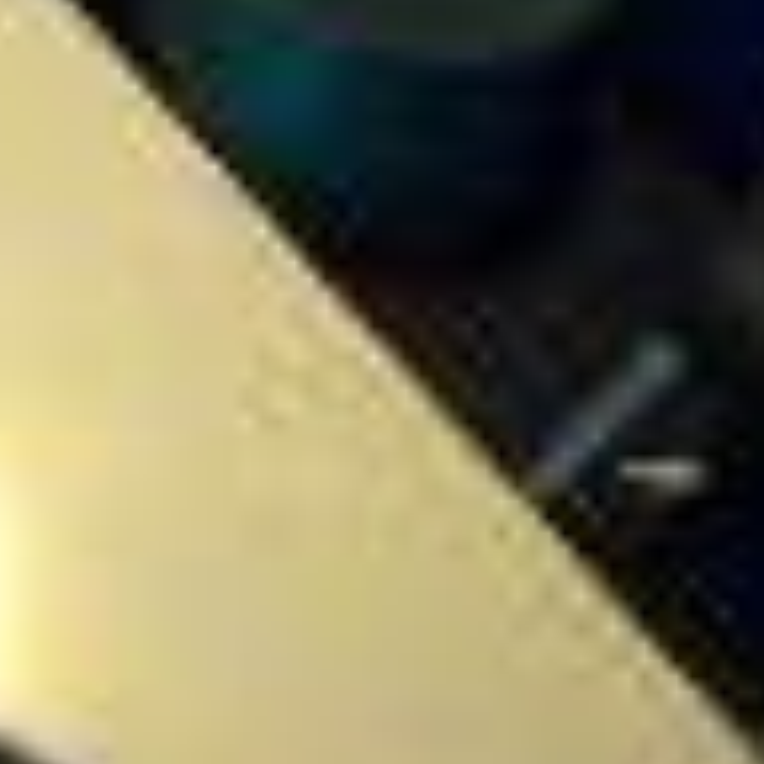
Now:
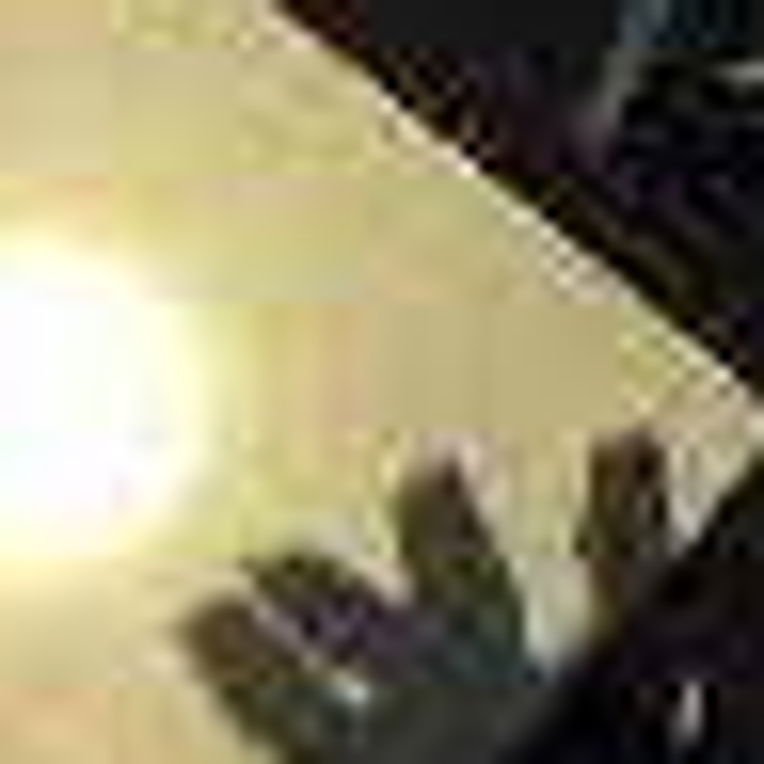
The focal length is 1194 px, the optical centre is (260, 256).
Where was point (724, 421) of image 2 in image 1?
out of view
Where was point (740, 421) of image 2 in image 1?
out of view
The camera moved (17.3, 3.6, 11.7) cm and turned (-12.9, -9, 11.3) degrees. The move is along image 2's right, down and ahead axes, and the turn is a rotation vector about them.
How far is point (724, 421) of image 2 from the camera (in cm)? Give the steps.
In image 1: out of view, so can't triangulate
Depth ≈ 25.5 cm
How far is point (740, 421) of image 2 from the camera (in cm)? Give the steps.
In image 1: out of view, so can't triangulate
Depth ≈ 25.4 cm
